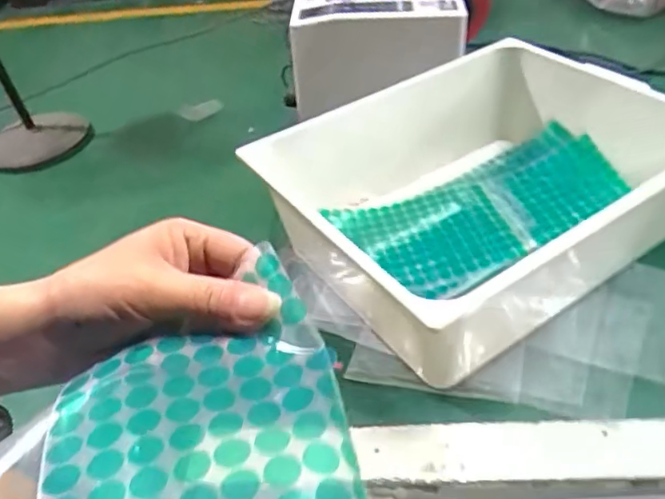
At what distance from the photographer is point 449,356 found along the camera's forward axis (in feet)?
1.479

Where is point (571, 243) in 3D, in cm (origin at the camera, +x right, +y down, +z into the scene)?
(16.6, -0.4, 40.5)

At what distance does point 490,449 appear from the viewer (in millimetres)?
427

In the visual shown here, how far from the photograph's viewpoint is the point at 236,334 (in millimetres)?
242

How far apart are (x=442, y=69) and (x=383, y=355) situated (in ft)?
1.024

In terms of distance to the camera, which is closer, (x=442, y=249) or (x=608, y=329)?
(x=608, y=329)

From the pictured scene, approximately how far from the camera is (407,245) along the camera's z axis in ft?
1.921

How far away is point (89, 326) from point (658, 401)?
1.303 ft

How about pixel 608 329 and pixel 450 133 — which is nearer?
pixel 608 329

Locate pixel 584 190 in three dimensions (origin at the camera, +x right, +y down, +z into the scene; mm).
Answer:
(256, -60, 594)

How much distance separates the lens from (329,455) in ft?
0.615

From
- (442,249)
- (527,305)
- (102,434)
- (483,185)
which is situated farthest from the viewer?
(483,185)

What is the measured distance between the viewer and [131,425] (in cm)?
20.7

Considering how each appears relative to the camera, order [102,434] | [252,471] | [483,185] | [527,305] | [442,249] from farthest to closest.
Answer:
[483,185] → [442,249] → [527,305] → [102,434] → [252,471]

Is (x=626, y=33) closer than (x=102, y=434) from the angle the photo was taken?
No

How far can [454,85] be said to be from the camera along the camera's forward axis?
639 millimetres

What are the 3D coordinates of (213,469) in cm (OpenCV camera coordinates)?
(-3.7, 6.8, 18.7)

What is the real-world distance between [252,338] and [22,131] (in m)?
2.452

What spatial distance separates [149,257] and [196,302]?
32 millimetres

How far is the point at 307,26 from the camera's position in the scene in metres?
0.690

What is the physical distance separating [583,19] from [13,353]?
3.480ft

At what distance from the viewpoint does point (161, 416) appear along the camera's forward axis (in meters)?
0.209
